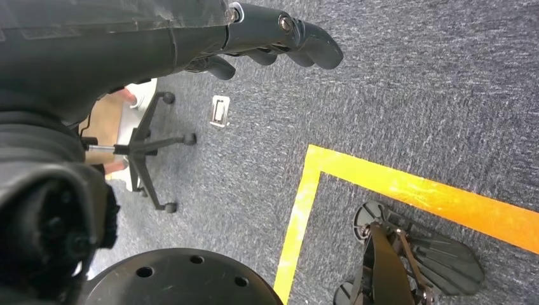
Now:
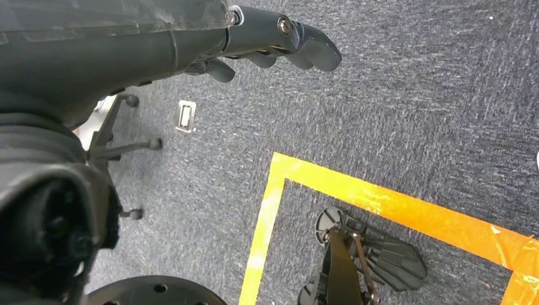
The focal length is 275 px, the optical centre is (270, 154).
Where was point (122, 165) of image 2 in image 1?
[159, 160]
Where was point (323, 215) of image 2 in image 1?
[362, 209]
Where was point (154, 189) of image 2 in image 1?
[188, 183]
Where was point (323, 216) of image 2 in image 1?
[362, 211]
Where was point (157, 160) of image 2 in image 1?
[191, 155]
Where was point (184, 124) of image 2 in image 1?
[217, 118]
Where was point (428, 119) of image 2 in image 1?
[486, 104]
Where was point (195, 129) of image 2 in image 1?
[228, 124]
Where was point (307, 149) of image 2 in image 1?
[345, 140]
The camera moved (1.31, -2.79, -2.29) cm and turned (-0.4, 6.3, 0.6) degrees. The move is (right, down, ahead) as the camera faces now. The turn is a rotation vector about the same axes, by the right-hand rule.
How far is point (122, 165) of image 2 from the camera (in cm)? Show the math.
In image 1: (159, 160)
Lens distortion: small
With the camera's turn undone = (159, 160) rotated by (0.4, -6.3, -0.6) degrees = (122, 160)
Parallax in y = 160 − 165 = -5 px, too small to triangulate
Depth by eye ≈ 149.6 cm
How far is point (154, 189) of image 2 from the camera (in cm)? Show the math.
In image 1: (188, 183)
Lens distortion: small
With the camera's turn undone = (188, 183) rotated by (0.4, -6.3, -0.6) degrees = (154, 183)
Parallax in y = 183 − 189 = -6 px, too small to triangulate
Depth by eye ≈ 128.6 cm
